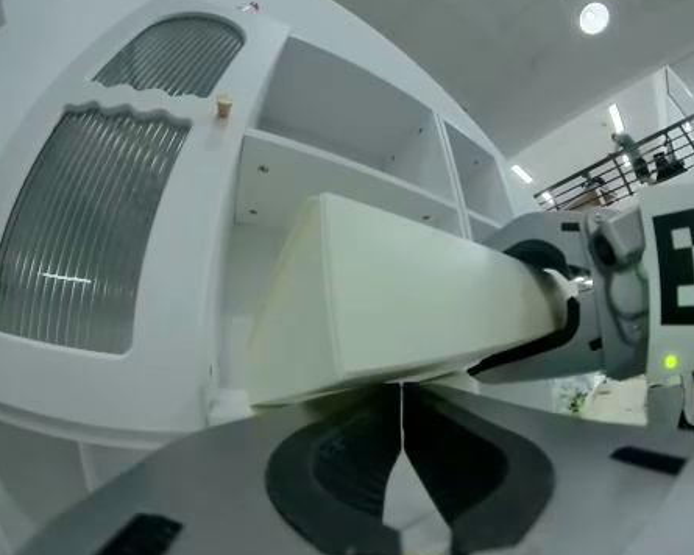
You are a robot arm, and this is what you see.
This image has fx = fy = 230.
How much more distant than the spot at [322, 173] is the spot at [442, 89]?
88.3 centimetres

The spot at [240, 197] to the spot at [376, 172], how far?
23.5 centimetres

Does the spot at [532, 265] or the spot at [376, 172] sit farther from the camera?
the spot at [376, 172]

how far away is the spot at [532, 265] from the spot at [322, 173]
30.4 centimetres

